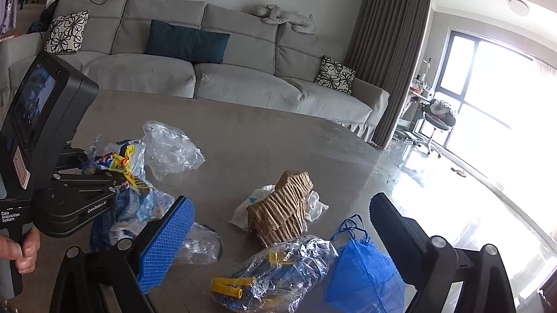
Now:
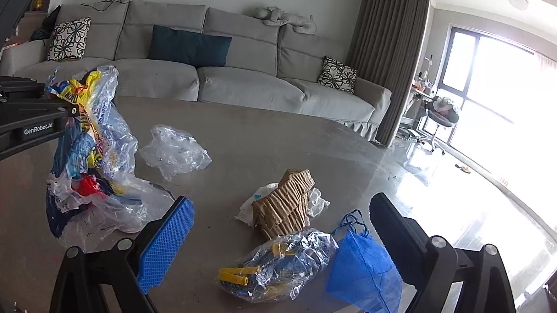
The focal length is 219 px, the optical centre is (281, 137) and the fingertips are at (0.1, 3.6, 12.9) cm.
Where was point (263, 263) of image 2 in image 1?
[259, 274]
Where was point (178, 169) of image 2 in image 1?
[170, 169]
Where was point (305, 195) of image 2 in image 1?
[304, 199]
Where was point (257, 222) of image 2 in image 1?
[252, 227]
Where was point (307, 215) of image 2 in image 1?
[304, 220]
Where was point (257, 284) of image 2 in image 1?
[252, 297]
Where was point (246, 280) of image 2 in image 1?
[240, 292]
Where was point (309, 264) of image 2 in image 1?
[308, 274]
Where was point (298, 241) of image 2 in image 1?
[297, 249]
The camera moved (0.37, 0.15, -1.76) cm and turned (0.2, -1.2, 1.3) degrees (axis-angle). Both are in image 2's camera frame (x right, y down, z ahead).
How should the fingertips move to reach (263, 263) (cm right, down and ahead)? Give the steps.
In image 1: (259, 274)
Lens distortion: too large to triangulate
Depth by eye ≈ 17.6 cm
Right of the camera ≈ -1.7 cm
Down from the camera ≈ 11.5 cm
Offset = (right, down, depth) − fingertips = (-1.7, 11.5, 17.6) − (0.1, 3.6, 12.9) = (-1.8, 7.9, 4.7) cm
If I closed now, would that point be between the fingertips? no
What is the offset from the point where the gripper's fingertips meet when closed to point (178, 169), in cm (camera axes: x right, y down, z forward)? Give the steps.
In image 1: (170, 169)
Lens distortion: too large to triangulate
Depth by eye ≈ 31.7 cm
Right of the camera ≈ -16.3 cm
Down from the camera ≈ 5.1 cm
Offset = (right, down, depth) − fingertips = (-16.3, 5.1, 31.7) − (0.1, 3.6, 12.9) = (-16.4, 1.5, 18.8) cm
If I closed now, would that point be between the fingertips? no
